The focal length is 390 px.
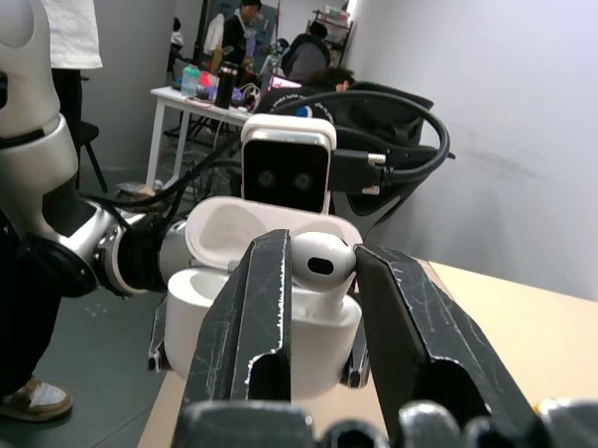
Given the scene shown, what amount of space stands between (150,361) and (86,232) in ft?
0.758

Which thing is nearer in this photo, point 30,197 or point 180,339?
point 180,339

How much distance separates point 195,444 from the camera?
43mm

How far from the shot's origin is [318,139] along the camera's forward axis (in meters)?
0.179

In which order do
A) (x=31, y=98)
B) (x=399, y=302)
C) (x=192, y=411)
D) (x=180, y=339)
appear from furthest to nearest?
(x=31, y=98) → (x=180, y=339) → (x=399, y=302) → (x=192, y=411)

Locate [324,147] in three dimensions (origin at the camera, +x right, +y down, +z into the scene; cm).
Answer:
(1.2, -3.5, 17.8)

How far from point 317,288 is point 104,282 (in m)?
0.274

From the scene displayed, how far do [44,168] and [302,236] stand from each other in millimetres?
266

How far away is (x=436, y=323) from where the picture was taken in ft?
0.209

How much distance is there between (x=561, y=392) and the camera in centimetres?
45.8

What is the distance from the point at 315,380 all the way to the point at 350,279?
0.115ft

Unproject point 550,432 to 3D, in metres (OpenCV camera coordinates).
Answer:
(0.029, 0.024, 0.045)

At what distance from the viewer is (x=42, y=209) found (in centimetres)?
29.7

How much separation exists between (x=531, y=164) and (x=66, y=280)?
1.097 metres

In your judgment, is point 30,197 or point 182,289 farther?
point 30,197

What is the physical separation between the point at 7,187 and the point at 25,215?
0.024 metres

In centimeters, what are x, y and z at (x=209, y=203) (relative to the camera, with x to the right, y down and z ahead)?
(-3.6, -0.8, 16.0)

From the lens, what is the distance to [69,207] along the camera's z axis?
0.312 meters

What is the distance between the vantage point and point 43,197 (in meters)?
0.294

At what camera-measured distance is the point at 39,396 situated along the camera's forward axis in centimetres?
108.3

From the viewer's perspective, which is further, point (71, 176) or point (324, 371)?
point (71, 176)

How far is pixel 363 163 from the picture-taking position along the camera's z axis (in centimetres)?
19.6

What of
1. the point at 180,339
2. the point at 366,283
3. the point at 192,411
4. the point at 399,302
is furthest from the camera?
the point at 180,339
